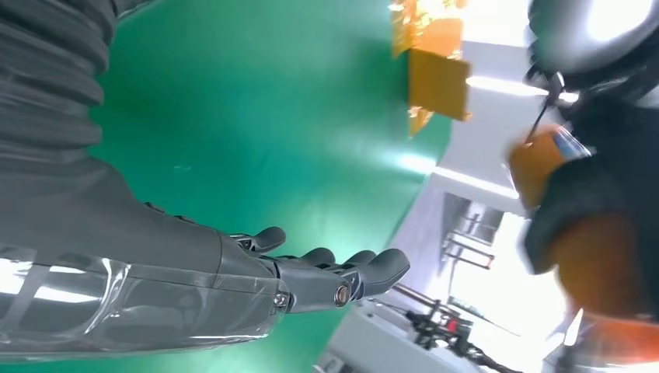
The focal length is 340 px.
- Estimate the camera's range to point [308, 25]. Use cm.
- Point [308, 25] sits about 38.5 centimetres away.
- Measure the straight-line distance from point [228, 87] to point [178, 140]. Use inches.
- The distance is about 2.8 inches.
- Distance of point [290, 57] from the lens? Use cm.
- It's roughly 38.0 centimetres from the lens.
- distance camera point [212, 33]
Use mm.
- Around 291 millimetres.
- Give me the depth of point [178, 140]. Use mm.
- It's about 298 millimetres away.
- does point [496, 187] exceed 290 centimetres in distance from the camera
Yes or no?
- No
